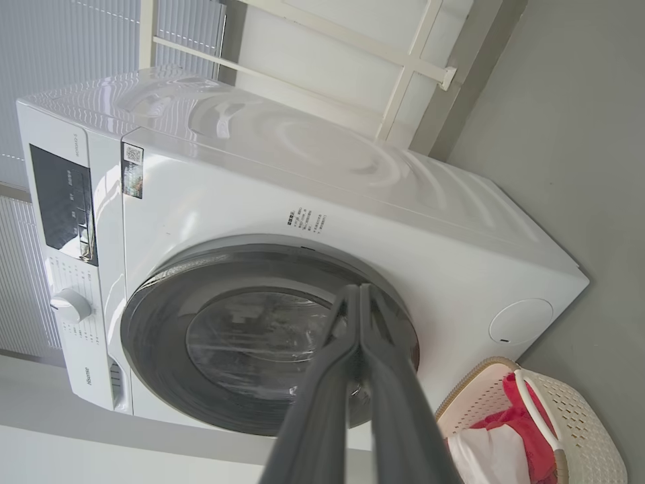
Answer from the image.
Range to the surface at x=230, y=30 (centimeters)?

116.7

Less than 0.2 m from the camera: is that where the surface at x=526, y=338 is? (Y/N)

N

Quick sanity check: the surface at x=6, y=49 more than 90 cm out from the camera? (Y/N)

Y

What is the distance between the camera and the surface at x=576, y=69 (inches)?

26.0

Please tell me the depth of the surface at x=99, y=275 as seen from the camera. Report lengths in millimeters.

467

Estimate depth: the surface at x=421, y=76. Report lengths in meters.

1.211

